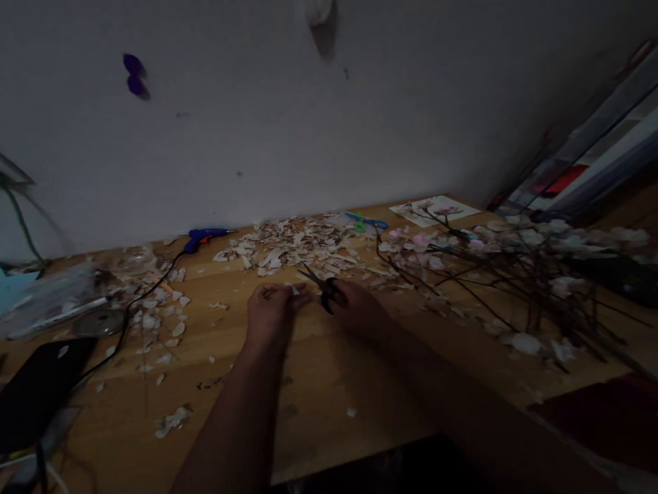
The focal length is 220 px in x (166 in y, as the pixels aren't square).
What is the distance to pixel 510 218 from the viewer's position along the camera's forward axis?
0.497 m

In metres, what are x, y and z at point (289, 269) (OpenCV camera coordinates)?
(-0.090, 0.067, 0.471)

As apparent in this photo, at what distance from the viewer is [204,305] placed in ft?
1.265

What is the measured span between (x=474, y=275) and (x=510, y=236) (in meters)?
0.118

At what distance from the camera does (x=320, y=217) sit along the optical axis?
2.090 feet

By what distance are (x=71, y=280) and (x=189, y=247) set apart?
0.237m

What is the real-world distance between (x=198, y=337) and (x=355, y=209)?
1.906 feet

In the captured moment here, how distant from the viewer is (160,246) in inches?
19.97

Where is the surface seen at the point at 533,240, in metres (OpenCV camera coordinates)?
(0.371, -0.016, 0.474)

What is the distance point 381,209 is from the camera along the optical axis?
0.691 meters

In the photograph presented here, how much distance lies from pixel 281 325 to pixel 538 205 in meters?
2.060

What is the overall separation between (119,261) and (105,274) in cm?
4.6

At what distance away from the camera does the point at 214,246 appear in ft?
1.709

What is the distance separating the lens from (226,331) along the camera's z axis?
13.85 inches

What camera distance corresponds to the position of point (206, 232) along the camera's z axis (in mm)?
540

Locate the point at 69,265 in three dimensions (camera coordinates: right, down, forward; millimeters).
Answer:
(-628, 59, 430)

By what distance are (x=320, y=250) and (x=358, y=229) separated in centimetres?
14.0

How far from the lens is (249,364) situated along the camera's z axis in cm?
25.8
